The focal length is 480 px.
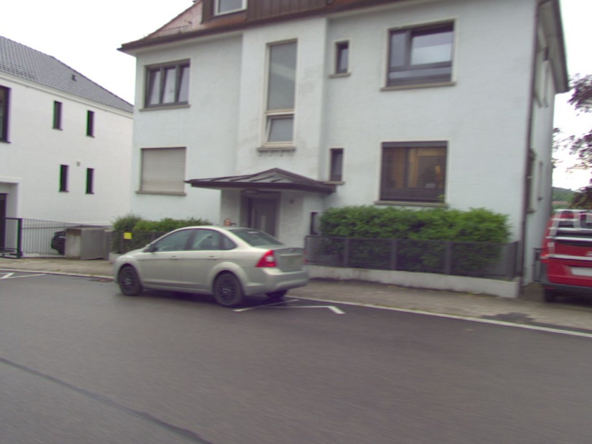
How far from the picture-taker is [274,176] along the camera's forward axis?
1364 cm

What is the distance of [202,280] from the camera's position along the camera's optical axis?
903 cm

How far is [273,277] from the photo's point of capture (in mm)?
8406

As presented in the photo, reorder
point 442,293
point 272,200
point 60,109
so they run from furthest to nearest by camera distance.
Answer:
point 60,109 > point 272,200 > point 442,293

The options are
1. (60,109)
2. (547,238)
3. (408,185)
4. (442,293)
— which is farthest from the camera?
(60,109)

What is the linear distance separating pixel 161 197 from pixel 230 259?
30.5ft

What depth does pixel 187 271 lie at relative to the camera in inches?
361

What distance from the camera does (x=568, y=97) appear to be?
58.9 feet

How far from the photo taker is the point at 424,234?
11398mm

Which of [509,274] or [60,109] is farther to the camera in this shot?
[60,109]

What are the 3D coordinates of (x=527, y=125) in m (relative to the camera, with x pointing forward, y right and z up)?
(11.08, 5.40, 2.18)

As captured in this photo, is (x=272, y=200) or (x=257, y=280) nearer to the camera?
(x=257, y=280)

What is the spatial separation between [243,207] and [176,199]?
3.87 meters

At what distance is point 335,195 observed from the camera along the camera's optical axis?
13610mm

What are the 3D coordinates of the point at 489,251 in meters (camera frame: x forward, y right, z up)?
(10.49, 4.24, -0.62)

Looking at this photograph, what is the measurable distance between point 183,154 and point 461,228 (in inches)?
394

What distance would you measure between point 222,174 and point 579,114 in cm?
1419

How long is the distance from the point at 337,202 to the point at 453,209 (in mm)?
3216

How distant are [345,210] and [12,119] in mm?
16451

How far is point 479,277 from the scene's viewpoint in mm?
11598

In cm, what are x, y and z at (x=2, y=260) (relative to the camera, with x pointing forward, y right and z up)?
(1832, -1109, -140)

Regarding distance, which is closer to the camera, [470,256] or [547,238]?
[547,238]

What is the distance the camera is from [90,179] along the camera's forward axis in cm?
2587
